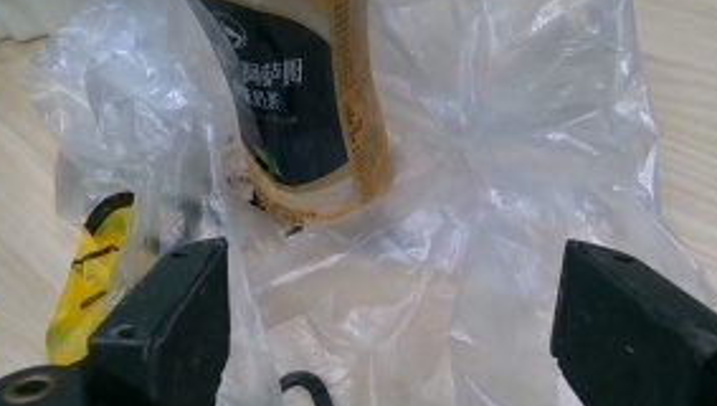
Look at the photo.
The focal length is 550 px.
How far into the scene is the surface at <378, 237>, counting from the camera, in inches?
8.7 in.

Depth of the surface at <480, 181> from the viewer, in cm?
22.5 cm.

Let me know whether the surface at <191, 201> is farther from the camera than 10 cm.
Yes.

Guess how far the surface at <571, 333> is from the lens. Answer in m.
0.096 m.

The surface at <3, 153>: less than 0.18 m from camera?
No.

